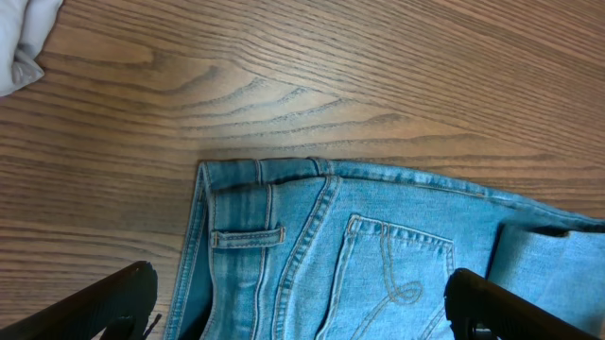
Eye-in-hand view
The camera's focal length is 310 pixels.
(1) When adding a border on one side to centre the pocket @ column 395, row 259, which side gets the border, left or right?
Solution: right
(2) Splitting the photo down the middle, which half would be safe to throw away if the pocket @ column 395, row 259 is needed, left or right?
Solution: left
